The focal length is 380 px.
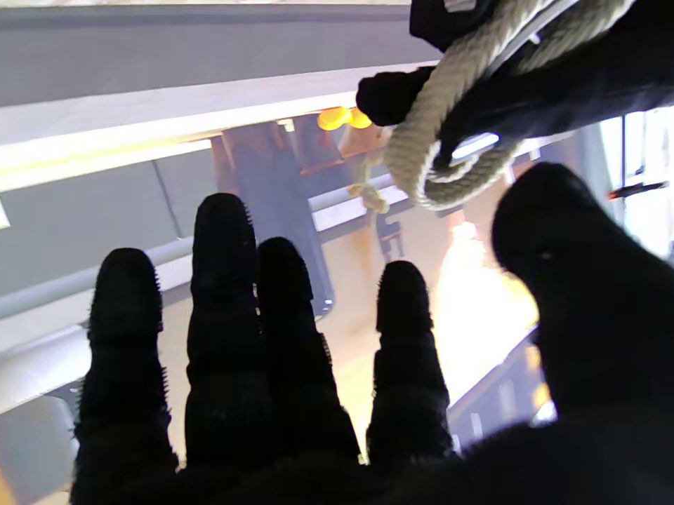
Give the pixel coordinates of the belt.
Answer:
[447, 126]

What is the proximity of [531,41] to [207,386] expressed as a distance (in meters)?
0.139

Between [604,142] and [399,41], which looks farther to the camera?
[604,142]

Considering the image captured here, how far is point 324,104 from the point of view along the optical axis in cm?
51.1

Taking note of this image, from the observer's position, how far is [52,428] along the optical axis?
31.9 cm

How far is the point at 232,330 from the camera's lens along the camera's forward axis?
3.43 inches

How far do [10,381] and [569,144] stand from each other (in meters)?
1.078

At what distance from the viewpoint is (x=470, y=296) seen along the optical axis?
0.703 m

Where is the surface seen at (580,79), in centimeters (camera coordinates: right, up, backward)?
(7.5, 5.4, -12.6)

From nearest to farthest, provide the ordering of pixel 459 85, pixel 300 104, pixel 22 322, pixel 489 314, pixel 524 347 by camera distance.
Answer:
pixel 459 85 < pixel 22 322 < pixel 300 104 < pixel 489 314 < pixel 524 347

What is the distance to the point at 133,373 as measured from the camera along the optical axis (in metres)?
0.097

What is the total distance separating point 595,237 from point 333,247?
0.452 metres

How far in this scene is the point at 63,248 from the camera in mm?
328

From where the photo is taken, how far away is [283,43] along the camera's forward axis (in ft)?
1.560

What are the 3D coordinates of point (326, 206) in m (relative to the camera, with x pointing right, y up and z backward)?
(-0.016, 0.061, -0.508)

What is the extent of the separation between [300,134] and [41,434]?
417mm

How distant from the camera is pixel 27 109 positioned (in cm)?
31.4

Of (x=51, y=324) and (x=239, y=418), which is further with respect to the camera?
(x=51, y=324)
